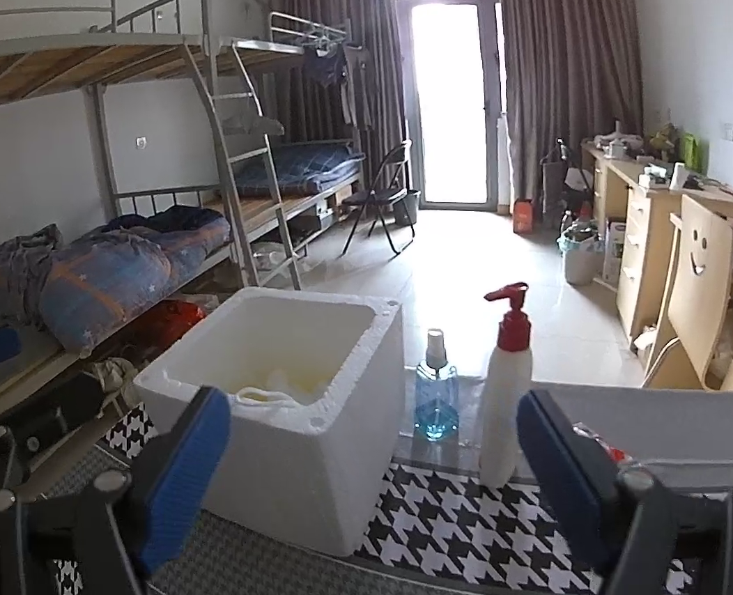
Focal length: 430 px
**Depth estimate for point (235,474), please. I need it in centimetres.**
Maybe 28.6 centimetres.

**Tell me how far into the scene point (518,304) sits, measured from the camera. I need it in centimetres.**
Close to 30.0 centimetres.

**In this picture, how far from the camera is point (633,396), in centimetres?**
The camera is 43.1 centimetres from point (633,396).

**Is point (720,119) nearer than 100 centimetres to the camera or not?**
No.

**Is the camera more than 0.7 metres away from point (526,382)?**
No.

